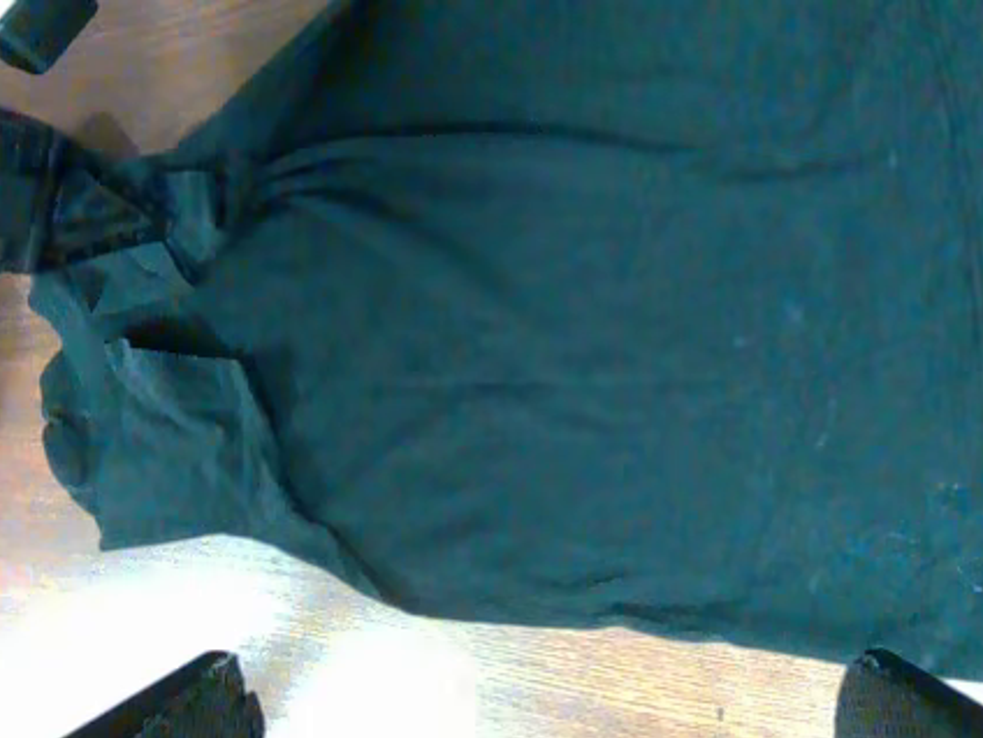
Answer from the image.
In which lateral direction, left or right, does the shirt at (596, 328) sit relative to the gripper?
right
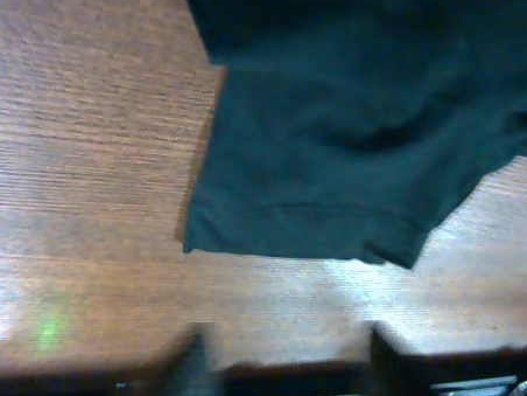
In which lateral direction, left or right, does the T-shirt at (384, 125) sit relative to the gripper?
right
